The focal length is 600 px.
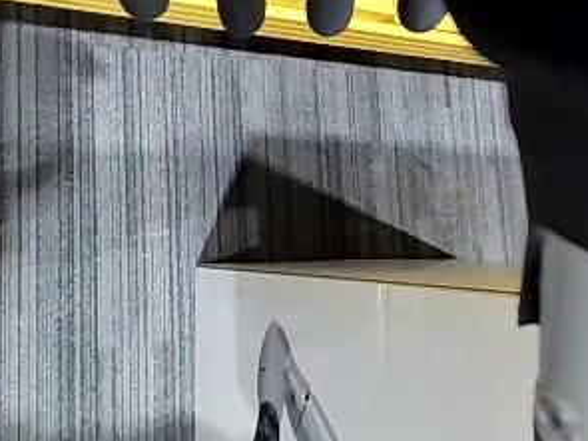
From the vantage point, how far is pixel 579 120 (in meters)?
0.062

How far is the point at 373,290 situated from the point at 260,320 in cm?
16.6

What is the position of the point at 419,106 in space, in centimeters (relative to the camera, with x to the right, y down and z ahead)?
(16.3, -14.7, 75.4)

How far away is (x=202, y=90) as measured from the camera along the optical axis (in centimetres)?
64.2

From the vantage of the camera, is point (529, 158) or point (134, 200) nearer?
point (529, 158)

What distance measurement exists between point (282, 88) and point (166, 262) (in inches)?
9.15

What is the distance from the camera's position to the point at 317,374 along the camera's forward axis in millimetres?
413

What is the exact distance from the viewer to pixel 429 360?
1.051 feet

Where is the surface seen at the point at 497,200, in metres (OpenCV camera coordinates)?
(0.275, -0.028, 0.796)

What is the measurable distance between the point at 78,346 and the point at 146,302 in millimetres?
72

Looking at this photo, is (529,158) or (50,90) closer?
(529,158)

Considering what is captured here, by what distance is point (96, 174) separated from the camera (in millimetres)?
598

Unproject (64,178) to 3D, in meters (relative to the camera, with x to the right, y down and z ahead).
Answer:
(-0.220, -0.042, 0.586)

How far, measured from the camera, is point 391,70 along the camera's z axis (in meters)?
0.744

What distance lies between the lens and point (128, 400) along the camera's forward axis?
592 mm

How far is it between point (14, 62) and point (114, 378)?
31.4 cm

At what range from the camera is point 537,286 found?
0.289ft

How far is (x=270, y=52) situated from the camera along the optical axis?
674mm

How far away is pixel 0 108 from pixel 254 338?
320 mm

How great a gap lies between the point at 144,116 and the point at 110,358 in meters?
0.239
